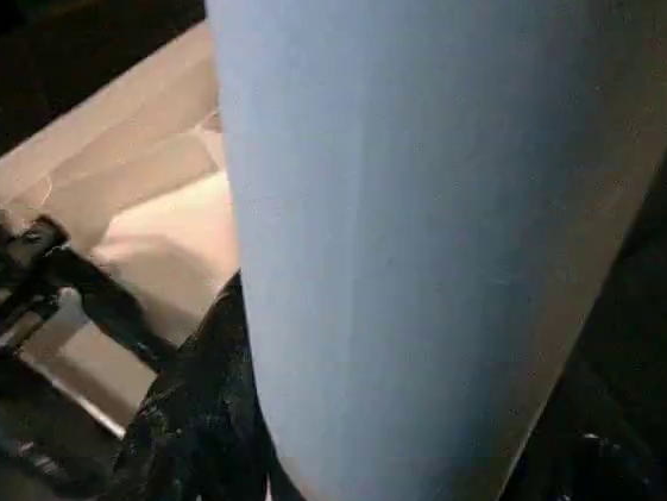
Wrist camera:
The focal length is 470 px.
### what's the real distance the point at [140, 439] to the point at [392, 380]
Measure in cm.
3 centimeters.

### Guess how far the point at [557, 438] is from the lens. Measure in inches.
3 inches.

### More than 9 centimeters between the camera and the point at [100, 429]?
Yes.

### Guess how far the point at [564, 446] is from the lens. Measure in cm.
7 centimeters.

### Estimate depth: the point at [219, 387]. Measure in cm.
7 centimeters.

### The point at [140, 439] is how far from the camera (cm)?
6 centimeters.

